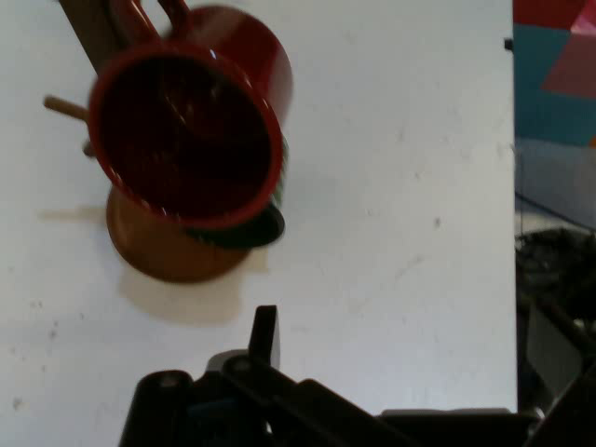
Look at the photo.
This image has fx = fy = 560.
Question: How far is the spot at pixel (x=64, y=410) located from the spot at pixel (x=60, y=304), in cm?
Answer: Roughly 9.2 cm.

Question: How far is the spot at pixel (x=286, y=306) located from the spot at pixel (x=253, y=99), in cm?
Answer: Roughly 26.9 cm.

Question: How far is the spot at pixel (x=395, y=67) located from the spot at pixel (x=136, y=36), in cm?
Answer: Roughly 36.9 cm.

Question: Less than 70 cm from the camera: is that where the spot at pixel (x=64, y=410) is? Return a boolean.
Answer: True

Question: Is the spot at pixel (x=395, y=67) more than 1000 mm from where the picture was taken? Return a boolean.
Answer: False

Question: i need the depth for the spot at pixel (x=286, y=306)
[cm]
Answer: Roughly 50.1 cm.

